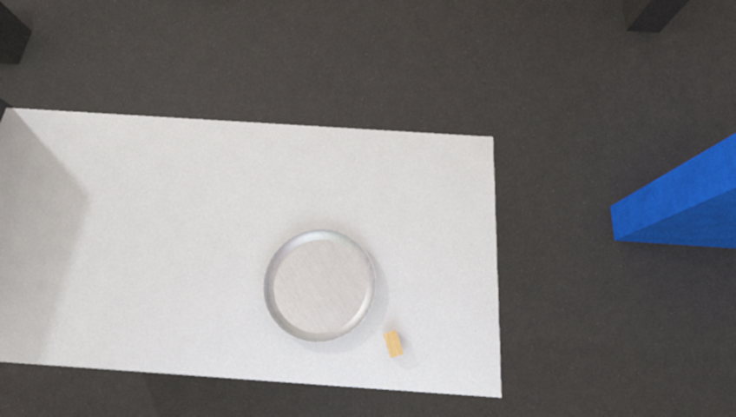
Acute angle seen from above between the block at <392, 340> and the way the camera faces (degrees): 18
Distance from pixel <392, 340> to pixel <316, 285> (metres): 0.170
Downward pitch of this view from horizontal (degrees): 71
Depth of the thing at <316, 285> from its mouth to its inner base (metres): 0.016
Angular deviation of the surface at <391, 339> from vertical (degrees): 89
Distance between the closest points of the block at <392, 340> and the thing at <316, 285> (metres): 0.042
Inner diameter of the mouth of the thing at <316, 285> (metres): 0.203
